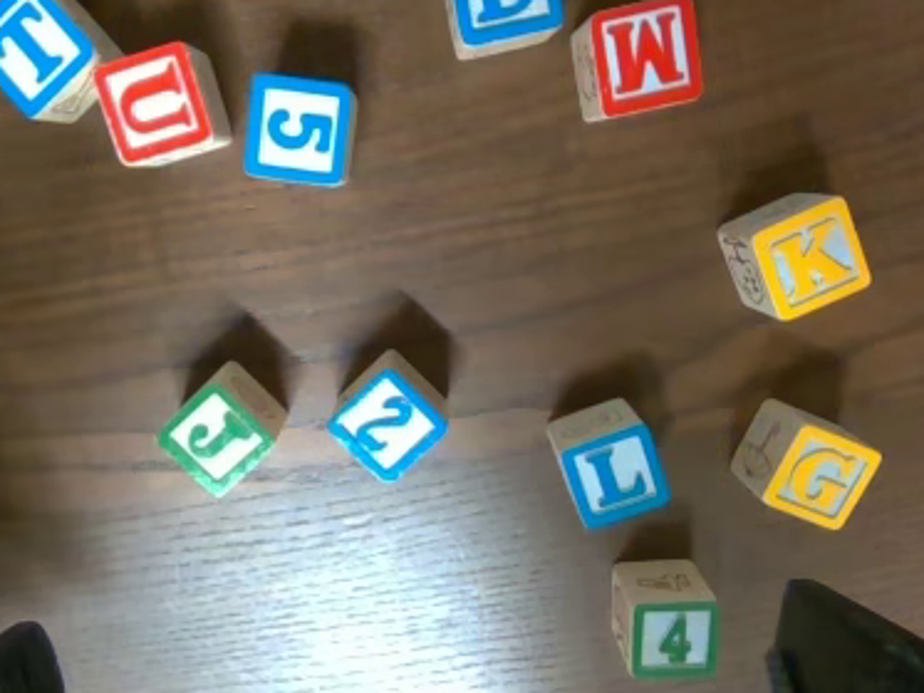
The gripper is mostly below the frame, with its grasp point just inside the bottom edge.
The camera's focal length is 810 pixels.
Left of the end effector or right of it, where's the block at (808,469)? Right.
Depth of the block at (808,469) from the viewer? 26.4 cm.
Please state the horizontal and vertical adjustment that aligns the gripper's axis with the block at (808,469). Right 13.7 cm, then down 6.7 cm.
